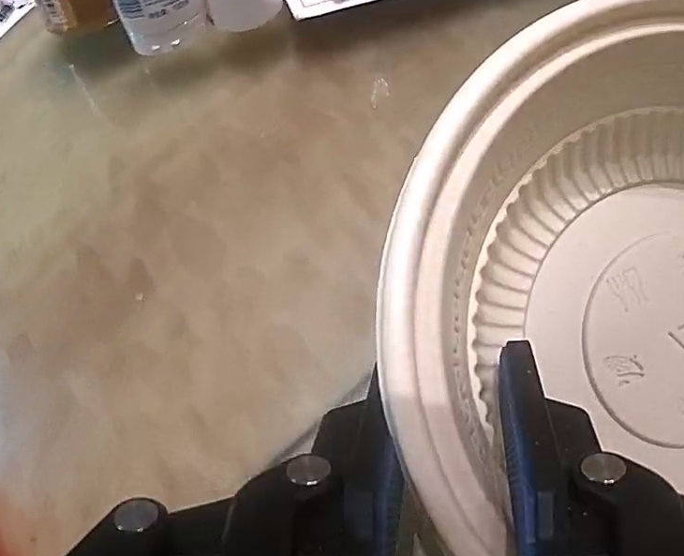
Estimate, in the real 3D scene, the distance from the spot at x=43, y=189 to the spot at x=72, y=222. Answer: 32 mm
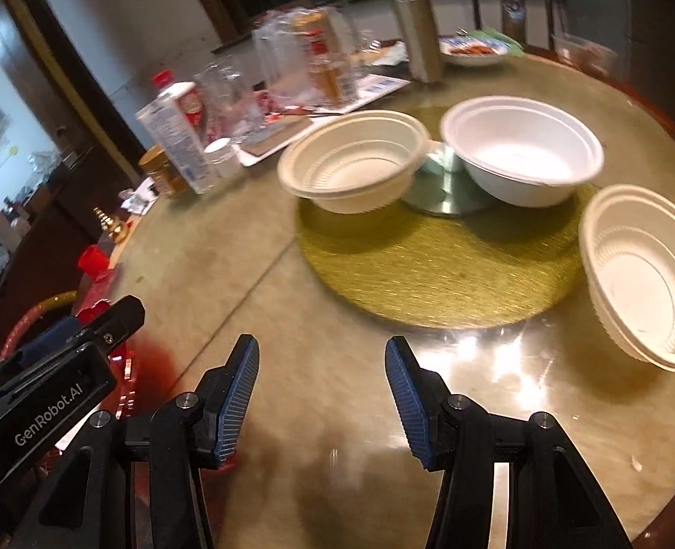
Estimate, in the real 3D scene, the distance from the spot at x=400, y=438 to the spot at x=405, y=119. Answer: 280 mm
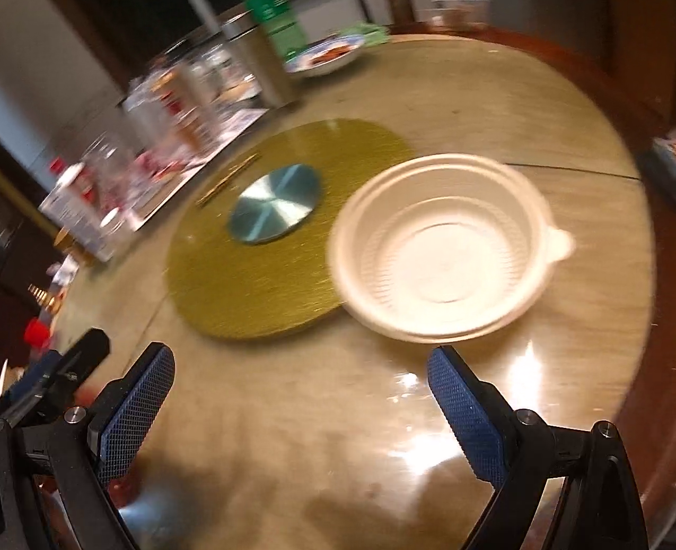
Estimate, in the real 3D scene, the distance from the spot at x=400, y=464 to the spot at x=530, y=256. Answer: 157 mm
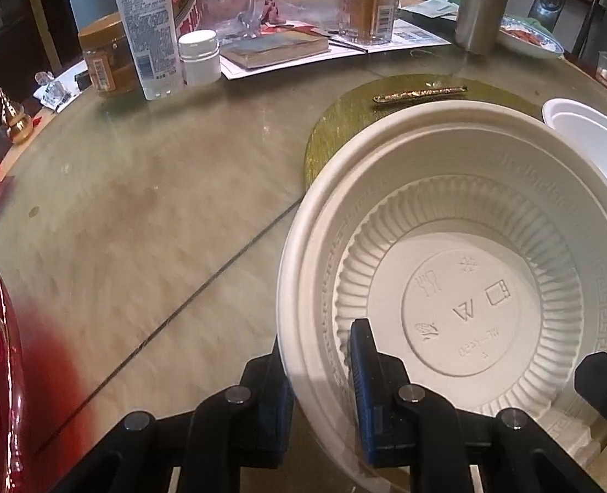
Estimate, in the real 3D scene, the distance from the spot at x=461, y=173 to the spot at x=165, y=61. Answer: 267 mm
